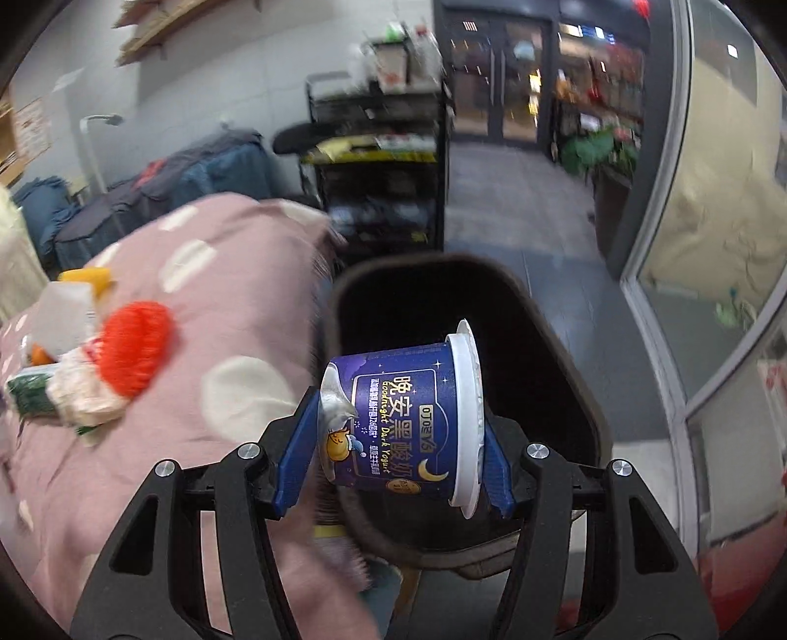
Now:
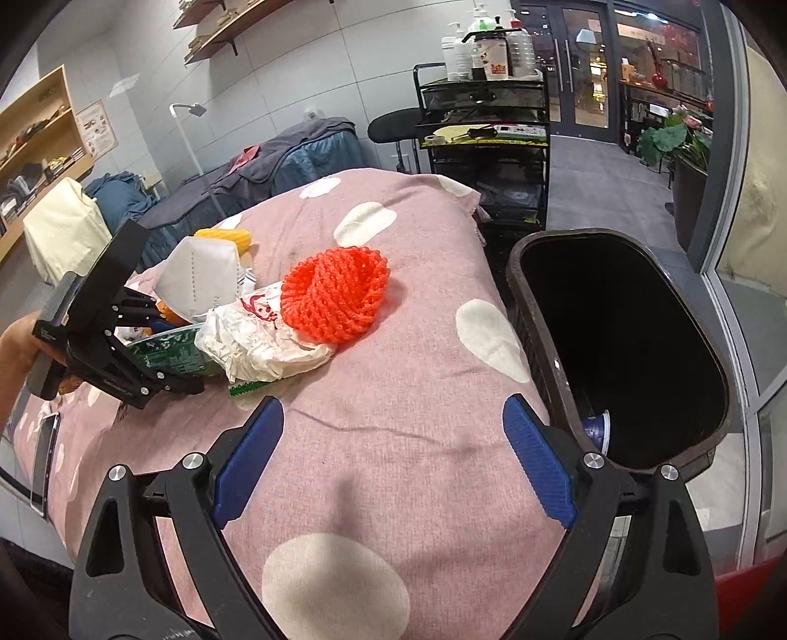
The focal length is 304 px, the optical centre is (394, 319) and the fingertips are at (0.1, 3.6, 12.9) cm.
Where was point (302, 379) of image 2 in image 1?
[110, 426]
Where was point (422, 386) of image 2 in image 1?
[163, 448]
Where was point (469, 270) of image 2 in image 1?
[249, 320]
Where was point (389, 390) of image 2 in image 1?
[142, 449]
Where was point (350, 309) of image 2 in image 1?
[128, 367]
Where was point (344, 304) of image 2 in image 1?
[122, 362]
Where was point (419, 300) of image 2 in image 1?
[189, 357]
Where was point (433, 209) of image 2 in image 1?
[254, 246]
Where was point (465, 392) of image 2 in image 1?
[193, 458]
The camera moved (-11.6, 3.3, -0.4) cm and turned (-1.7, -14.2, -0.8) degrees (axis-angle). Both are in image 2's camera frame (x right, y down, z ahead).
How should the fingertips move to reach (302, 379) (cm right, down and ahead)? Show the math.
Same point in image 1: (110, 426)
Lens distortion: too large to triangulate
Depth by eye ≈ 20.2 cm
Right of the camera ≈ -6.4 cm
Down from the camera ≈ 4.2 cm
Offset = (right, down, depth) − fingertips = (-6.4, 4.2, 20.2) − (0.1, 3.6, 12.9) = (-6.5, 0.6, 7.3) cm
Between the fingers? no
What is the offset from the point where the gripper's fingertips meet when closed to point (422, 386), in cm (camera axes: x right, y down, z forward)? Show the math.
Same point in image 1: (163, 448)
Lens distortion: too large to triangulate
Depth by eye ≈ 16.3 cm
Right of the camera = (x − centre x) × depth ÷ focal length = (422 − 394) × 16.3 ÷ 304 = 1.5 cm
Down from the camera = (y − centre y) × depth ÷ focal length = (386 − 319) × 16.3 ÷ 304 = 3.6 cm
Offset = (right, down, depth) − fingertips = (1.5, 3.6, 16.3) − (0.1, 3.6, 12.9) = (1.4, 0.0, 3.4) cm
Between the fingers? no
